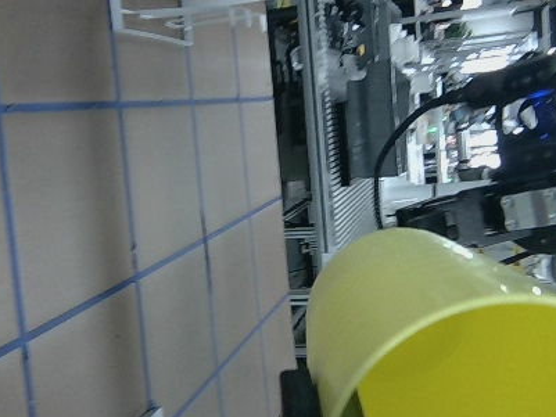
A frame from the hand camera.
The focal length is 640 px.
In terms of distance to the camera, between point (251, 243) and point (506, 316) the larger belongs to point (251, 243).
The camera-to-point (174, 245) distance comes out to 104.0 cm.
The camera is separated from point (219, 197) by 119.7 cm.
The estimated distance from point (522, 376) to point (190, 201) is 93.0 cm.
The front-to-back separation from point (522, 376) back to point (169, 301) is 83.0 cm.
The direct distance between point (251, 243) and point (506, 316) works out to 115.0 cm.
